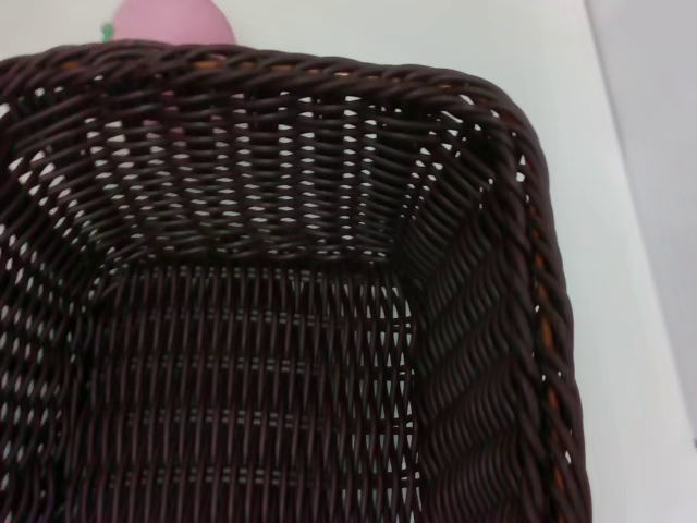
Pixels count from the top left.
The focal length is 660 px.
Has pixel 304,246 got more than 0.22 metres of space between it and the camera? True or false? Answer: true
Work out how far the peach near 175,20 is from the camera's viewpoint. [meters] No need to be exact. Answer: 0.30
What depth would a depth sensor at the camera report for pixel 532,34? [meters] No need to be exact. Answer: 0.42
Give me the depth of pixel 407,335. [meters] No need to be exact. Answer: 0.32
How far is the peach near 175,20 to pixel 407,335? [meters] No need to be exact. Answer: 0.18
Compute the depth of pixel 270,359 in camera coordinates. [meters] No need to be exact. Answer: 0.31
What's the distance from my viewpoint to pixel 101,304? [meters] No need to be exact. Answer: 0.31
Please report the distance between the lens and pixel 662,448. [meters] No need to be exact. Answer: 0.32
